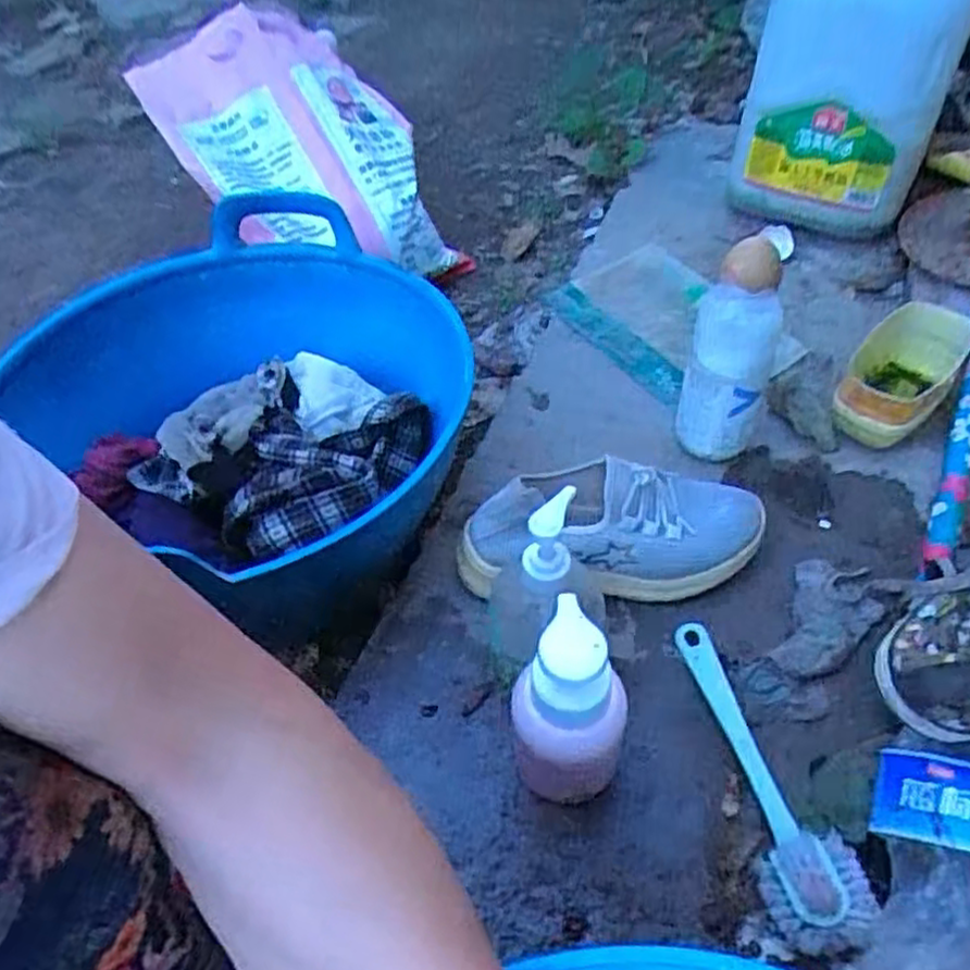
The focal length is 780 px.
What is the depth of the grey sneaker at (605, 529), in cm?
58.8
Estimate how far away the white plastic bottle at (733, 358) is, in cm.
61.5
